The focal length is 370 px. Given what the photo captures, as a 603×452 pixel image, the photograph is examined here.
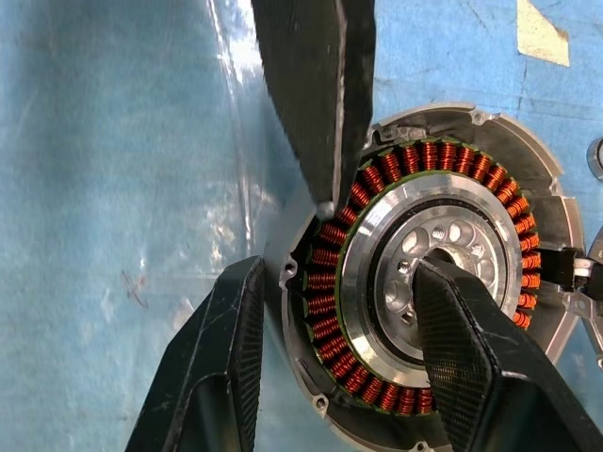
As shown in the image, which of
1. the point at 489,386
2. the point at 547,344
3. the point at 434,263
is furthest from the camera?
the point at 547,344

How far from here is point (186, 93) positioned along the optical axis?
12.2 centimetres

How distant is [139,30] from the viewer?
0.12 metres

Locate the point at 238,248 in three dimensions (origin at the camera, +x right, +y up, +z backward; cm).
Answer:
(-1.8, -0.7, -11.9)

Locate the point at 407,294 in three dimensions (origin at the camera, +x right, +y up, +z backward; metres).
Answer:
(0.030, -0.018, -0.100)

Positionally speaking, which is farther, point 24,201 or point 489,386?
point 24,201

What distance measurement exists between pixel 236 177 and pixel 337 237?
1.74 inches

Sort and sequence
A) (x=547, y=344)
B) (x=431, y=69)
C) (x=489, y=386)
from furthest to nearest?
1. (x=431, y=69)
2. (x=547, y=344)
3. (x=489, y=386)

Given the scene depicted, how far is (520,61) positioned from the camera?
0.15 m

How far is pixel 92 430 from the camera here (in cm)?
10.7

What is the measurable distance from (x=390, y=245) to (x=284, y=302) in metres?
0.03

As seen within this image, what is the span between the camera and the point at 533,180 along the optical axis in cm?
11.7

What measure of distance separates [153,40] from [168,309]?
87 millimetres

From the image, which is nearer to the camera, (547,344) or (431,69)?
(547,344)

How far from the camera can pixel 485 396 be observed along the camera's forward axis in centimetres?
6.2

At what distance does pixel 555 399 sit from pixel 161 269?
0.332 feet

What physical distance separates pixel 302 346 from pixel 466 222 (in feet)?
0.18

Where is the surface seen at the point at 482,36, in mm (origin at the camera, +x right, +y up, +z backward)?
(74, 75, -145)

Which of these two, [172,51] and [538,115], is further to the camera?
[538,115]

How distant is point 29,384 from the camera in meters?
0.11

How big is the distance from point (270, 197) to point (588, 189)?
12.5 centimetres

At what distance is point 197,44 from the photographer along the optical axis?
123 millimetres

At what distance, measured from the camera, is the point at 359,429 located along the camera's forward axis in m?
0.10
